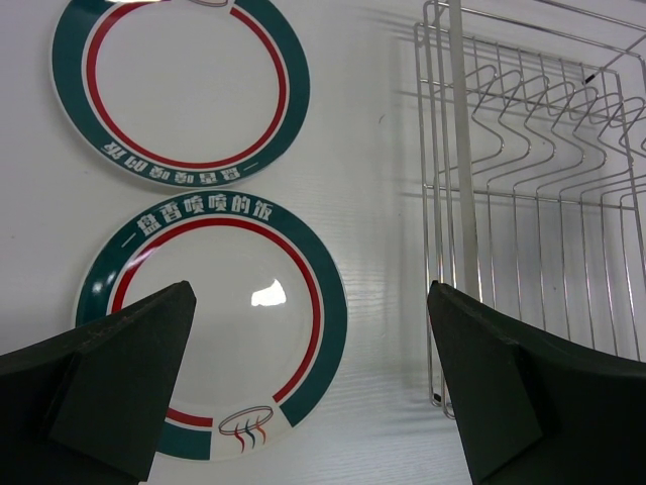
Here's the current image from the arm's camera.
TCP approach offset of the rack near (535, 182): 244 mm.
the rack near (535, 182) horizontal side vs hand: Right.
